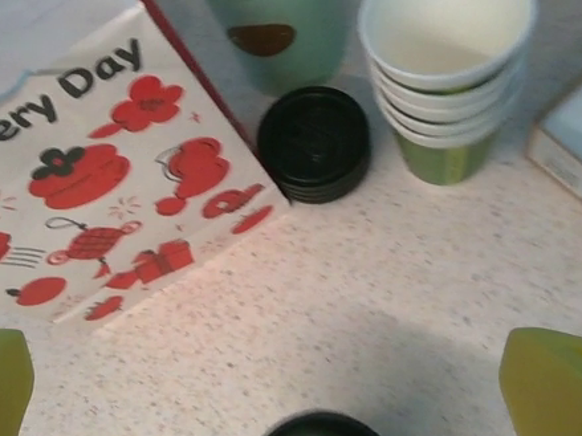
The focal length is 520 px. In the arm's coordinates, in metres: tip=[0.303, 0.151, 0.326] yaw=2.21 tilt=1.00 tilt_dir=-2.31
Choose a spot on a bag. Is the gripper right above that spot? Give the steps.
Bag: at (31, 131)
Where the gripper would land: (394, 424)
Error right in the picture ≈ -0.142 m
Error up in the picture ≈ 0.123 m
Picture right, in the arm's axes = (cos(yaw), sin(yaw)) = (cos(2.21), sin(2.21)) = (-0.597, 0.803)
Picture up, in the arm's axes = (-sin(yaw), cos(yaw)) = (-0.803, -0.597)
Move = error right * picture right + error up * picture up = -0.142 * (-0.597, 0.803) + 0.123 * (-0.803, -0.597) = (-0.014, -0.187) m
New position = tip + move = (0.303, 0.151) + (-0.014, -0.187) = (0.289, -0.036) m
Distance to move = sqrt((-0.014)^2 + (-0.187)^2) = 0.188 m
Lined up (within 0.02 m)? 0.188 >= 0.02, so no
